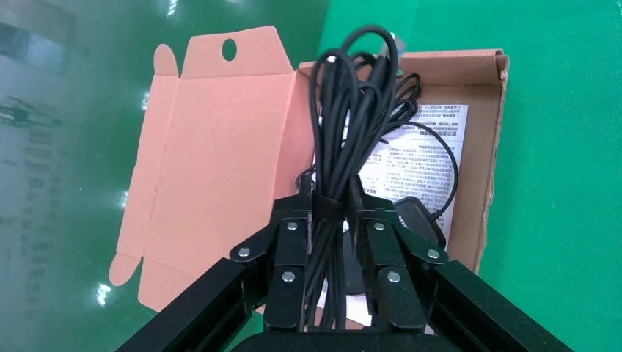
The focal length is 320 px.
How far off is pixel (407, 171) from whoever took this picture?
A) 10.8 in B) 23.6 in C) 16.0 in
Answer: A
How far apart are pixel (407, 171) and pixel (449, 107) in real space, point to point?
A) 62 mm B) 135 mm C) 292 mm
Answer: A
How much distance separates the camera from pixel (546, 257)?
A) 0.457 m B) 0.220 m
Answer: B
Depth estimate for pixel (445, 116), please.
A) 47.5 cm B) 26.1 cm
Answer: B
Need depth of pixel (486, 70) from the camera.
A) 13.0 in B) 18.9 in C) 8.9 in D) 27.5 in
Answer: C
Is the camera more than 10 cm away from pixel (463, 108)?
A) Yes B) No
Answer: A
